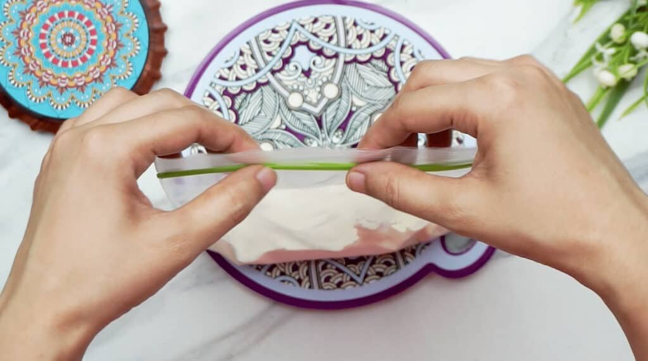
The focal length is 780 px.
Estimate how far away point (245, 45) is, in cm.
54.5
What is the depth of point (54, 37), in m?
0.540
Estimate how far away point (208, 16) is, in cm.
55.8
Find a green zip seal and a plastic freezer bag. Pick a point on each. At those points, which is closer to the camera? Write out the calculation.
Green zip seal: at (307, 167), depth ≈ 41.1 cm
Plastic freezer bag: at (311, 201), depth ≈ 46.6 cm
Compare the depths: 41.1 < 46.6
Answer: green zip seal
